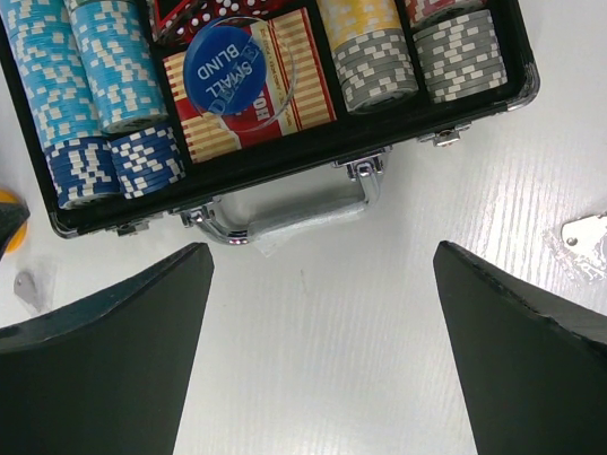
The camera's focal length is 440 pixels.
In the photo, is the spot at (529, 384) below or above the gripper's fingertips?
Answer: below
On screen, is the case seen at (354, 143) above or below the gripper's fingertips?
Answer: above
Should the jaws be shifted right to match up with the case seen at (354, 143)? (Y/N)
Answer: Y
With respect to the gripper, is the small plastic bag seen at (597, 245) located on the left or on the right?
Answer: right
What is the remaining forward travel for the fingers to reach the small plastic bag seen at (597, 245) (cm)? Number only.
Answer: 5.9
